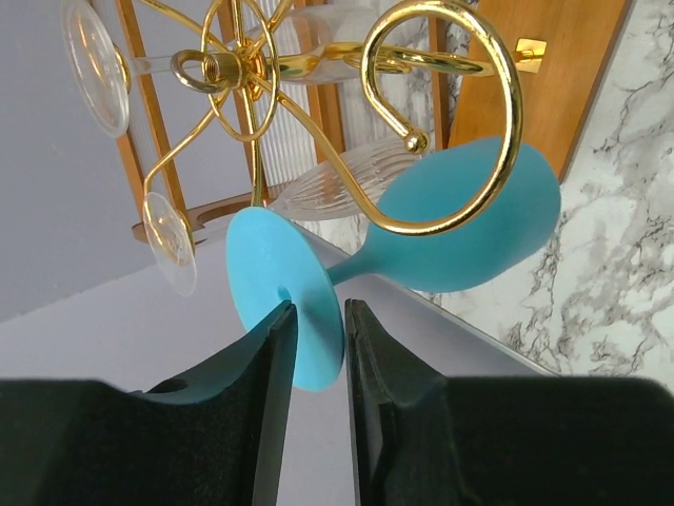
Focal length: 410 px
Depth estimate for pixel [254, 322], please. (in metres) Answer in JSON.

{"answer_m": 0.180}

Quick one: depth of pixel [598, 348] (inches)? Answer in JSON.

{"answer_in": 16.6}

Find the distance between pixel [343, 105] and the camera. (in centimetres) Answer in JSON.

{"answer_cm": 56.0}

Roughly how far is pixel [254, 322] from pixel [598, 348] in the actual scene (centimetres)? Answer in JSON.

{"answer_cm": 39.4}

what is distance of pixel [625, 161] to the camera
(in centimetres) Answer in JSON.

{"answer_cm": 35.1}

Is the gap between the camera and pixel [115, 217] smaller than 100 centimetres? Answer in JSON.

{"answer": true}

